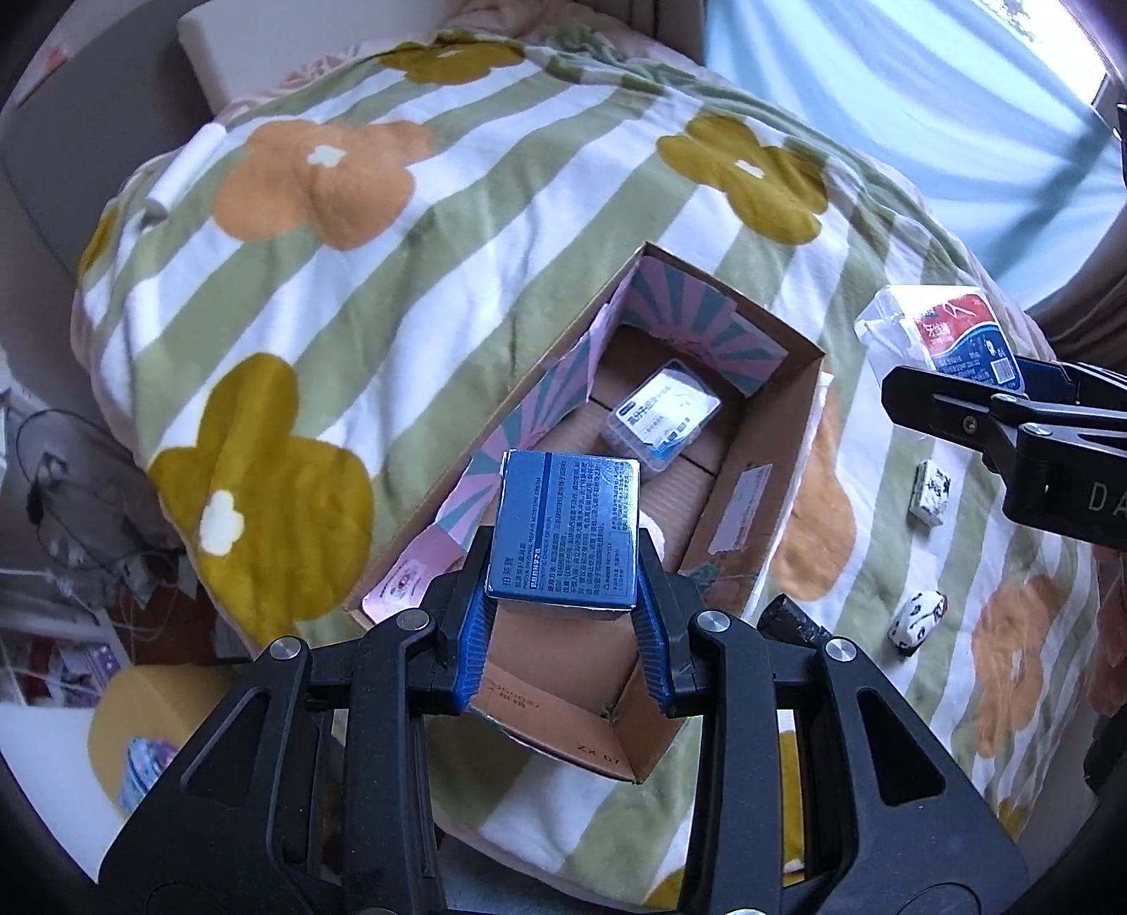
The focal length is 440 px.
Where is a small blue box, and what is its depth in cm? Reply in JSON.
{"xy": [565, 535], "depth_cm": 9.7}
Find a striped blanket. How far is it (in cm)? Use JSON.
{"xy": [389, 236], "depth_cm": 36.6}
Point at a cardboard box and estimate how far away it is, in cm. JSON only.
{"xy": [565, 684], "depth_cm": 25.9}
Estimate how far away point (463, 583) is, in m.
0.091
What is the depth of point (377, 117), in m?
0.437
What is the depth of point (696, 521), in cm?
32.5
